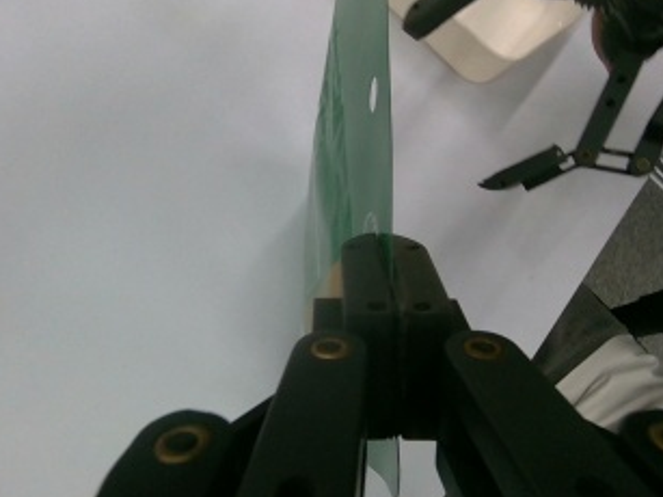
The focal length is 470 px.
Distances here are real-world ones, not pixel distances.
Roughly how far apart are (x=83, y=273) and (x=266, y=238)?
0.113 metres

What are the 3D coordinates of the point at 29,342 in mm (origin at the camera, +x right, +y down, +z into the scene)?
(-174, 54, 269)

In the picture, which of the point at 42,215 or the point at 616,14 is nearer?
the point at 616,14

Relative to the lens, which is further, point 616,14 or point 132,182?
point 132,182

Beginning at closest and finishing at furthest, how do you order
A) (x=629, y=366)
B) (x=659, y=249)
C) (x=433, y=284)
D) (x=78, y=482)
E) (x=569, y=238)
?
(x=433, y=284)
(x=78, y=482)
(x=569, y=238)
(x=629, y=366)
(x=659, y=249)

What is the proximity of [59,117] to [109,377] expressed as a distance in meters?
0.163

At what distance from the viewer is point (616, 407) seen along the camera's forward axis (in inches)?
17.46

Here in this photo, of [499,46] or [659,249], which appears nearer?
[499,46]

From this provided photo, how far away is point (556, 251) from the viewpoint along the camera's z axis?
0.370m

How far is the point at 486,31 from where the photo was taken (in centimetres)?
38.7

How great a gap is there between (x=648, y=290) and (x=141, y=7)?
4.513ft

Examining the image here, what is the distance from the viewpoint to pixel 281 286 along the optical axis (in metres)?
0.310

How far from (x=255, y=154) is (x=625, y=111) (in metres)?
0.334

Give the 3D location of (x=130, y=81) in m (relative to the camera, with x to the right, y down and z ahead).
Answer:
(-0.132, -0.110, 0.308)

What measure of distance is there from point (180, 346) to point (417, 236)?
0.178m

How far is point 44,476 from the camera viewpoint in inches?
10.25

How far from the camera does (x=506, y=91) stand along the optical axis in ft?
1.259

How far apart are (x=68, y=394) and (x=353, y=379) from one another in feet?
0.867

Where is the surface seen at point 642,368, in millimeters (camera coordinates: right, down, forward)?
(316, 122, 471)

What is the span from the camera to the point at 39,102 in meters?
0.291

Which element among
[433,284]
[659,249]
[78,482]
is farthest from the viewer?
[659,249]

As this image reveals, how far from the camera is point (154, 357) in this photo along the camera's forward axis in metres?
0.284

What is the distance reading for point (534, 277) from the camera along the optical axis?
36.1cm
